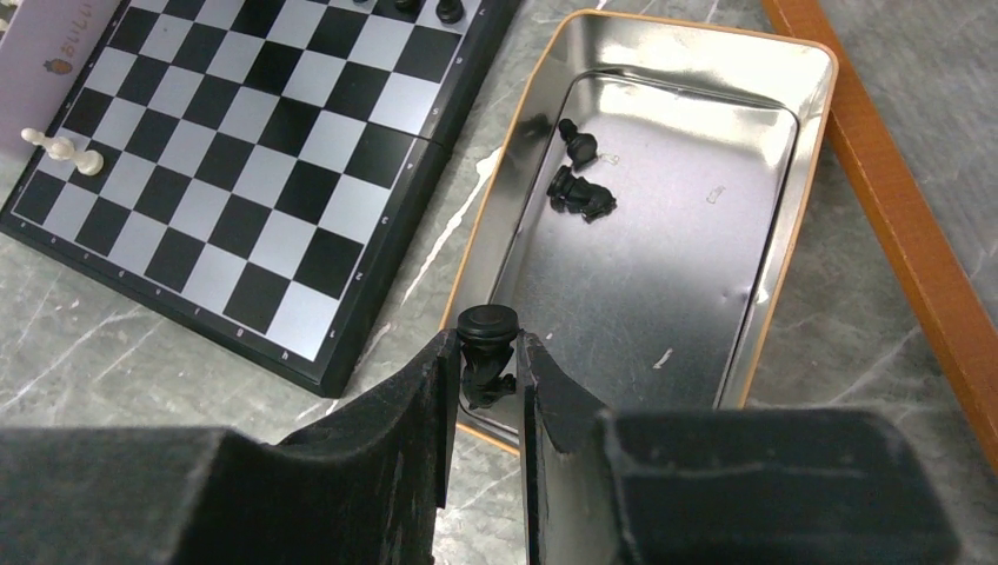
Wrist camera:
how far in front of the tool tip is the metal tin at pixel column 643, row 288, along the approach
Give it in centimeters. 7.0 centimeters along the approach axis.
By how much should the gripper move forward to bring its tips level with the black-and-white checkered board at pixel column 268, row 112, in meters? The black-and-white checkered board at pixel column 268, row 112: 0.186 meters.
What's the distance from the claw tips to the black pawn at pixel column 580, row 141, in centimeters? I estimate 14.1 centimeters.
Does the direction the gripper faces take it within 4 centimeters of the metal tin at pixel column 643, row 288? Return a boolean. False
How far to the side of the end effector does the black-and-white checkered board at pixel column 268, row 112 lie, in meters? For the black-and-white checkered board at pixel column 268, row 112: 0.136 meters to the left.
